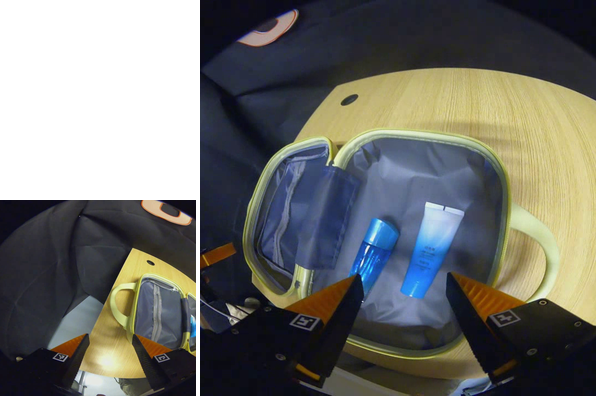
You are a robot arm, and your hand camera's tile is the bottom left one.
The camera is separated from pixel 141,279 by 26.9 cm.
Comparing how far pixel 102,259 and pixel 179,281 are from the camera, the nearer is pixel 179,281.
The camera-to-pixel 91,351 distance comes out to 19.4 cm.
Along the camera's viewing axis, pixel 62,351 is 8.2 cm out.
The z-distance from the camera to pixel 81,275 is 77.5 cm.
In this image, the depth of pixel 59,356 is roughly 6.5 cm.
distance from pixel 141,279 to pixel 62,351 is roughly 30.9 cm
